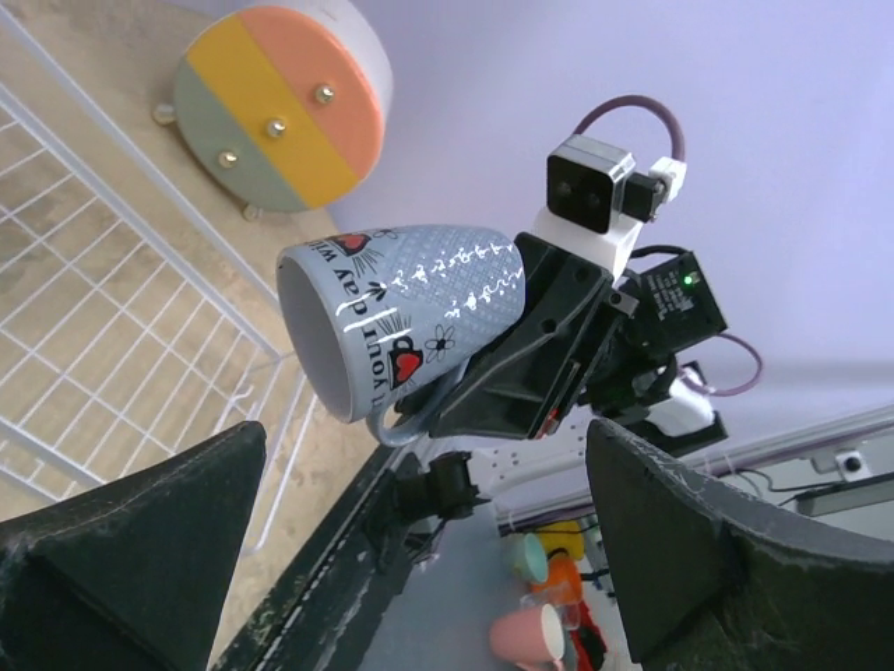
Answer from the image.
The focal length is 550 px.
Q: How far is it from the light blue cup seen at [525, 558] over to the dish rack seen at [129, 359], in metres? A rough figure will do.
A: around 0.79 metres
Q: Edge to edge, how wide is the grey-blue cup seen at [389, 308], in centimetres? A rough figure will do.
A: around 10 centimetres
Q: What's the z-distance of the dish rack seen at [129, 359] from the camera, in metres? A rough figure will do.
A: around 0.51 metres
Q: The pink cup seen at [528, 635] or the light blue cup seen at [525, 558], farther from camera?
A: the light blue cup
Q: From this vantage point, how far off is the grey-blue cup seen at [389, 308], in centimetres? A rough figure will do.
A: around 19 centimetres
